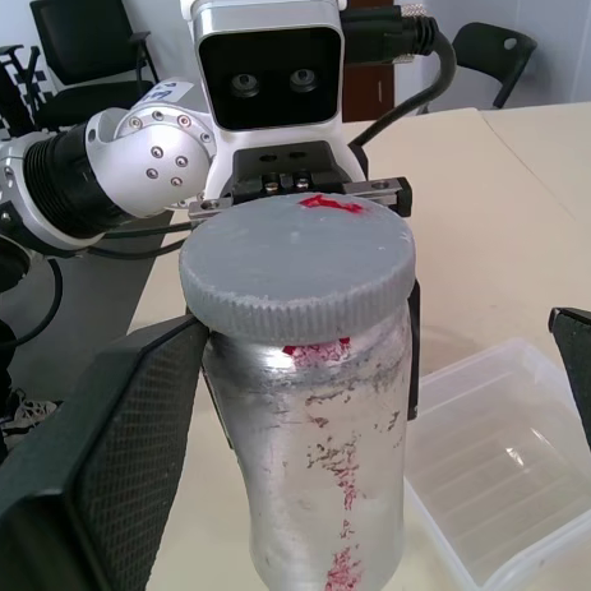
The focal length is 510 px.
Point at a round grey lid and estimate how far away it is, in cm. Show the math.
Location: (309, 268)
Opposite edges: (180, 269), (414, 269)
Apparent span = 414 − 180 = 234 px
Actual span ≈ 4.4 cm
Depth = focal length × actual span ÷ apparent span = 510 × 4.4 ÷ 234 = 9.6 cm
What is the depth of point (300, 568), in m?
0.119
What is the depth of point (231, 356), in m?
0.095
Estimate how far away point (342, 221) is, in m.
0.110
